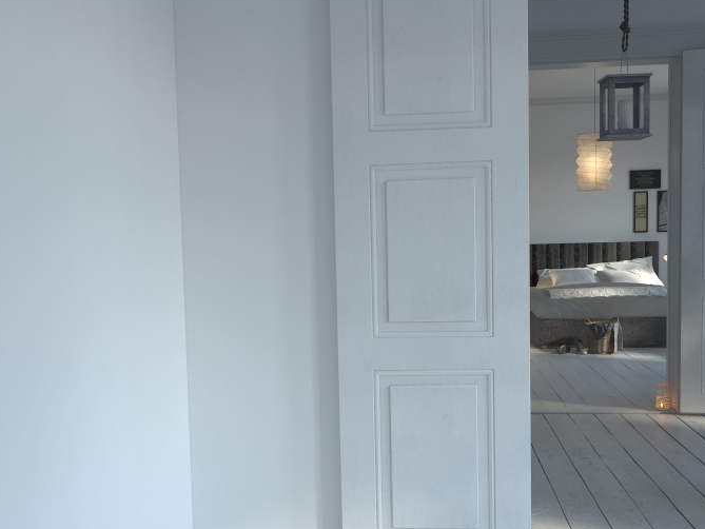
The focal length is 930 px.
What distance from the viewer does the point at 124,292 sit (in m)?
2.75

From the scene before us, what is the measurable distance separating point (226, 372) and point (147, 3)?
1309mm

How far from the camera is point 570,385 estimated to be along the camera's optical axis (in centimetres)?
746

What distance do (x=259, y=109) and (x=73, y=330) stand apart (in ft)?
4.30

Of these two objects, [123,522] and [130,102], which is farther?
[130,102]

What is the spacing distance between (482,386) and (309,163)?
996 mm

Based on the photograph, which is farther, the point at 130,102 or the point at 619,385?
the point at 619,385

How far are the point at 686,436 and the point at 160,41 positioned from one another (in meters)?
3.95

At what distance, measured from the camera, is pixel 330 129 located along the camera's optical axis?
335 cm

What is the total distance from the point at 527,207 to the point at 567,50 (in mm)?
3293

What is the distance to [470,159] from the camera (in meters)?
3.24

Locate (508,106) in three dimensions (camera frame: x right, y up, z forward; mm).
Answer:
(526, 531, 3221)

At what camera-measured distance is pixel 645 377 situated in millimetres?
7739

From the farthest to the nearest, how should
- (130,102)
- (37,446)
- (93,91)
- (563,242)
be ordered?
(563,242) > (130,102) > (93,91) > (37,446)

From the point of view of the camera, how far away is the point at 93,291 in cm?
249

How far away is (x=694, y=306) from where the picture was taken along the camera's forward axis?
242 inches

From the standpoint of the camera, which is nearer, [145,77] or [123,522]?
[123,522]

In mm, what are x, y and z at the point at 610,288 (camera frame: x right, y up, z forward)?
(2662, -250, 9774)

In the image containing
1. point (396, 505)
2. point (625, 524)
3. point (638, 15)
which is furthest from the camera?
point (638, 15)

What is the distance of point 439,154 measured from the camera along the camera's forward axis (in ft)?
10.6

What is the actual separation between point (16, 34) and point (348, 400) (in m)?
1.75

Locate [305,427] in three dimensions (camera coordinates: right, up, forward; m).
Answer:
(-0.17, -0.60, 3.39)

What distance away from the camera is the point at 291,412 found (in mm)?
3397
